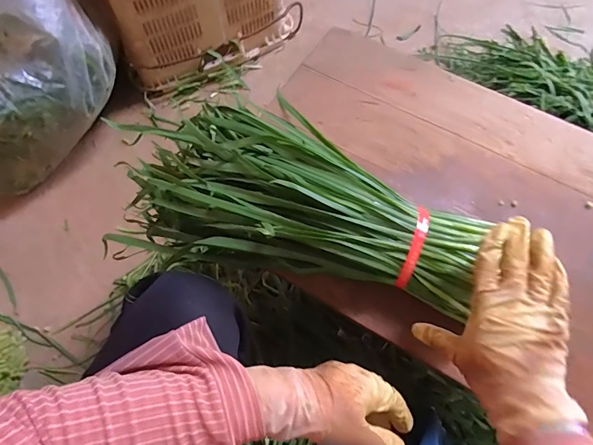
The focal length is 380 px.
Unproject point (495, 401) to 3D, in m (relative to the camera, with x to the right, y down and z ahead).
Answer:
(0.161, 0.145, 0.312)

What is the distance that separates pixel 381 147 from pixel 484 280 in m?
0.256

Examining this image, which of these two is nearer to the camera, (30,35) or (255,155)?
(255,155)

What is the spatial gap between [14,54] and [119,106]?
0.276 meters

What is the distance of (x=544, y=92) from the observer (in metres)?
0.789

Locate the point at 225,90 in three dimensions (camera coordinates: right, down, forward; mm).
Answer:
(-199, -367, 1051)

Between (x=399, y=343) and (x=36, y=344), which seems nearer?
(x=399, y=343)

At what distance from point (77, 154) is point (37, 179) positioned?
11.1 cm

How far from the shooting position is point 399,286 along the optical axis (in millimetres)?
429

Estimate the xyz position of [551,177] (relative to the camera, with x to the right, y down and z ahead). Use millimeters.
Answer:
(353, -62, 536)

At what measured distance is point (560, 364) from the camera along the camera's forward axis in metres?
0.319

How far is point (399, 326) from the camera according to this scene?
46.8 cm

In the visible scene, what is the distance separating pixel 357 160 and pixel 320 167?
122 millimetres

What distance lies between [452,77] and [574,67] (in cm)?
45.5

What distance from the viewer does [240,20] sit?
96.5cm

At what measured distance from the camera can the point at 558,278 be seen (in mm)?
353

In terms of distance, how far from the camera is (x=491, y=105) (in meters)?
0.582

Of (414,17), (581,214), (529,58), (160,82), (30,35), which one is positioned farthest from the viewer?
(414,17)

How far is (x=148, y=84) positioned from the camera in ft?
3.317

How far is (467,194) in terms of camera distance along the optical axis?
1.739 feet

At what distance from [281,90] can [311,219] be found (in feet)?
0.882

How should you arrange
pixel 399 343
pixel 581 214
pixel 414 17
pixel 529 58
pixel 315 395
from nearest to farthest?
pixel 315 395, pixel 399 343, pixel 581 214, pixel 529 58, pixel 414 17

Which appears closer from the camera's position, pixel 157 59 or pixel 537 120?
pixel 537 120
